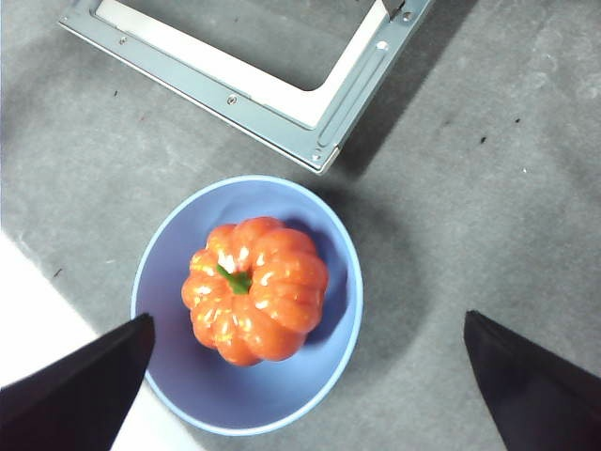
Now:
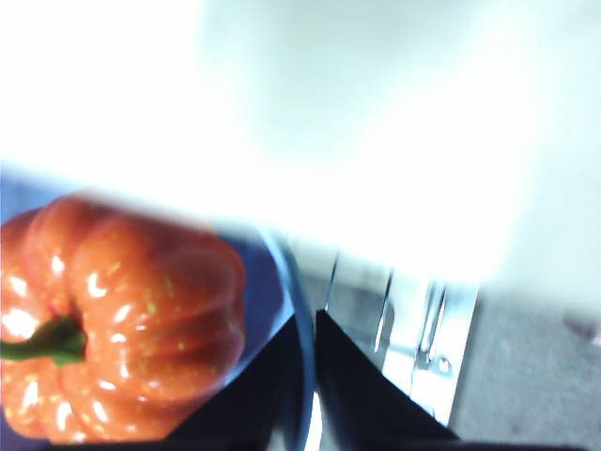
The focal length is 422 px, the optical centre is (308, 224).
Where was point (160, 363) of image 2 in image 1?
moved
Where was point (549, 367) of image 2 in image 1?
[491, 79]
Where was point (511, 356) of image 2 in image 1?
[464, 68]
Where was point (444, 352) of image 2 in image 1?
[409, 11]
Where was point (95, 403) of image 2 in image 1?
moved
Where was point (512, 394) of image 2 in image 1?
[454, 95]
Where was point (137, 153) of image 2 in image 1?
out of view
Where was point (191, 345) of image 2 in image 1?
moved
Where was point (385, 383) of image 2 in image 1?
on the gripper
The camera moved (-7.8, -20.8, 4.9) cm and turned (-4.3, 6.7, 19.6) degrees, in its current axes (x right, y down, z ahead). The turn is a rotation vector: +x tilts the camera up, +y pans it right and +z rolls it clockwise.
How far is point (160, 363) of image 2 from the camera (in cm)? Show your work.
Same point in image 1: it moved, so can't triangulate
Depth by eye ≈ 8.6 cm
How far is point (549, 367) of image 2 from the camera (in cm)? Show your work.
Same point in image 1: (491, 79)
Lens distortion: small
With the camera's turn undone = (491, 79) rotated by (4.3, -6.7, -19.6) degrees = (378, 4)
Disparity in y = 4 − 367 = -363 px
Pixels from centre = 4 − 224 = -220 px
Depth = (focal length × move down − pixels from centre × move ahead) ÷ disparity = (422 × (-20.8) − (-220) × 4.9) ÷ (-363) = (-8777.6 − (-1078)) ÷ (-363) = -7699.6 ÷ (-363) = 21.2 cm
